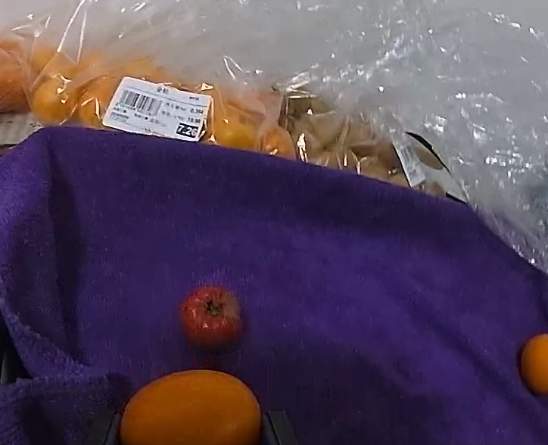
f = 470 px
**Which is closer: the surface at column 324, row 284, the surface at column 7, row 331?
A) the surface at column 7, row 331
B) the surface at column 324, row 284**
A) the surface at column 7, row 331

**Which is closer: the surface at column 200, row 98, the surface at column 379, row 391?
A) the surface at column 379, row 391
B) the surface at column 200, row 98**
A) the surface at column 379, row 391

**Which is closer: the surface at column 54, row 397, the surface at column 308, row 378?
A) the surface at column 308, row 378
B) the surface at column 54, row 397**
B) the surface at column 54, row 397

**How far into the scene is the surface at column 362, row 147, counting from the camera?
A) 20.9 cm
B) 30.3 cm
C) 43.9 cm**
B) 30.3 cm

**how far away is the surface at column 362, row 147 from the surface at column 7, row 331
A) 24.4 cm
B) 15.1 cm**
A) 24.4 cm

